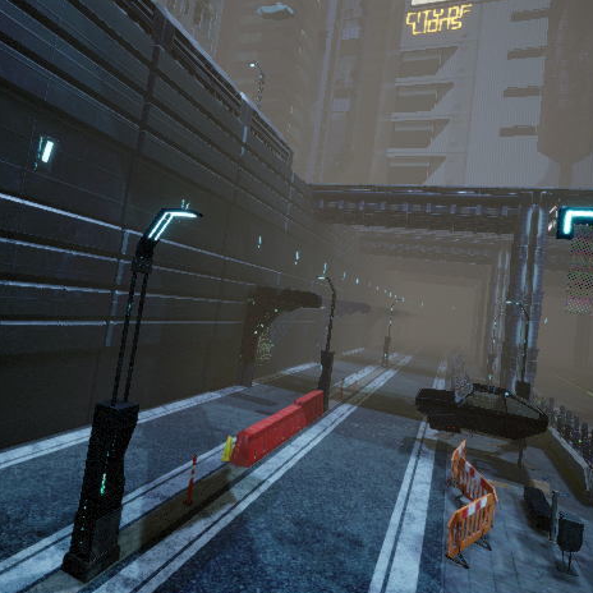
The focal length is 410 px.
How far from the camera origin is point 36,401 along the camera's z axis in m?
10.5

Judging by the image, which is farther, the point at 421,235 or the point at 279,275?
the point at 421,235

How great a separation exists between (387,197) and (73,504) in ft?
72.1

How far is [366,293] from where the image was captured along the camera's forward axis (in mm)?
47930

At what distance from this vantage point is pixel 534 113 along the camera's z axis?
58408 millimetres

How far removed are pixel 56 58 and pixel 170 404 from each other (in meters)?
11.6

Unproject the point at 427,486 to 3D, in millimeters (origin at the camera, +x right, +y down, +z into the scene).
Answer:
(3530, 5075, 11694)

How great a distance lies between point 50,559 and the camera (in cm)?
660

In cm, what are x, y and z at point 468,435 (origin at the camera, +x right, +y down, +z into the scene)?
(699, 556, 1750)

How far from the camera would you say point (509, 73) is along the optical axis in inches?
2353

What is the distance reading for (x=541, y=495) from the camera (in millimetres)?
11242

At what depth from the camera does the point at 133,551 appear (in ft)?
23.2

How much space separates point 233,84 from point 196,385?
1330 cm

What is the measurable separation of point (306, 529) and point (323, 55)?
68.5 m

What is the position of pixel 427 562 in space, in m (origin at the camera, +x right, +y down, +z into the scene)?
(2.43, 4.92, 8.17)

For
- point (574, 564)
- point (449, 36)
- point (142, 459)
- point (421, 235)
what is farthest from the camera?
point (449, 36)

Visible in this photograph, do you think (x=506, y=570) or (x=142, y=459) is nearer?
(x=506, y=570)

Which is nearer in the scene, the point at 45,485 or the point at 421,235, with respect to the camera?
the point at 45,485

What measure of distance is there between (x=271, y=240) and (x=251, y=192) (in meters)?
3.83

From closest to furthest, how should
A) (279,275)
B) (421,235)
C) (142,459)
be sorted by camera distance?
(142,459) → (279,275) → (421,235)

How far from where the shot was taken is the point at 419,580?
760cm

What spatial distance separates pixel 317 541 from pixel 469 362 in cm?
4580

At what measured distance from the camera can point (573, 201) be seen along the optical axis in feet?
70.6
